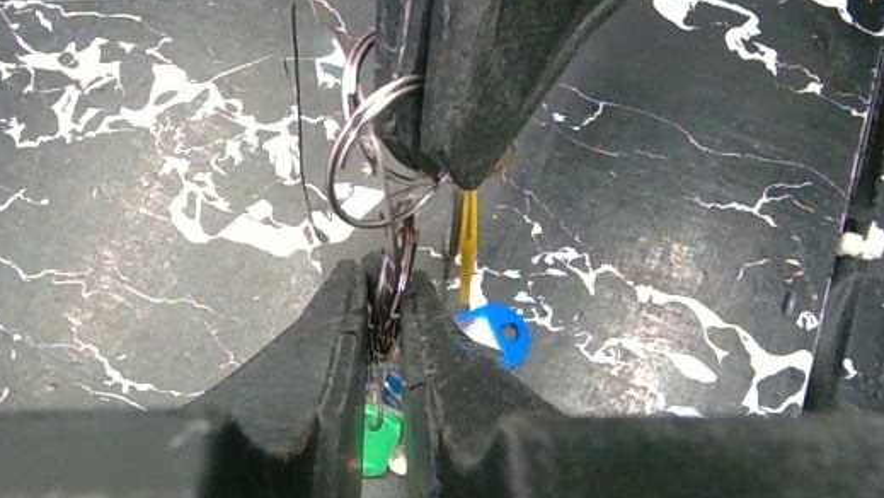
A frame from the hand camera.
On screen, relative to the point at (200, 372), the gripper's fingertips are higher.
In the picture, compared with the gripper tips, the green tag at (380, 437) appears lower.
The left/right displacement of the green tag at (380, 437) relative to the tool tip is 2 mm to the left.
